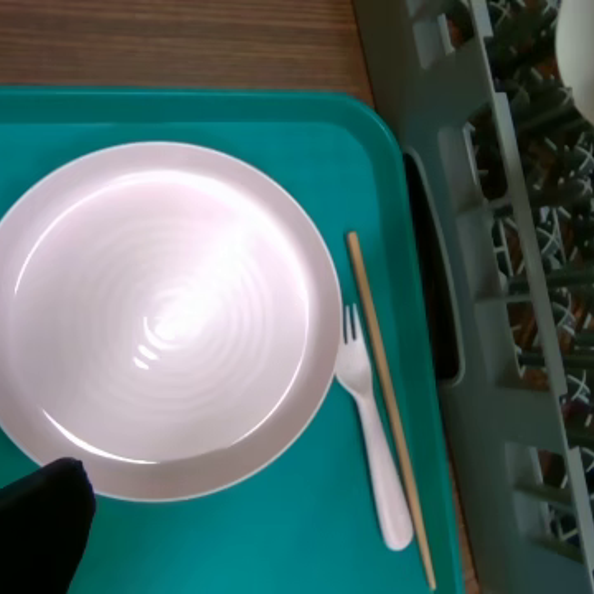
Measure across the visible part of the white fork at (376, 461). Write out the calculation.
Real size ≈ 14.4 cm
Endpoints: (343, 329), (399, 550)
Size in pixels = √((399 - 343)² + (550 - 329)²) = 228 px
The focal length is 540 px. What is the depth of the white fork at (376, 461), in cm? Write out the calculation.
Depth = focal length × real size / size in pixels = 540 × 14.4 / 228 = 34.1 cm
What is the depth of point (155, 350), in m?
0.289
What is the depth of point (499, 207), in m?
0.284
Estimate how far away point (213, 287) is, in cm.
30.3
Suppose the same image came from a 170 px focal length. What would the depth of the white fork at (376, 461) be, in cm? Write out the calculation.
Depth = focal length × real size / size in pixels = 170 × 14.4 / 228 = 10.7 cm
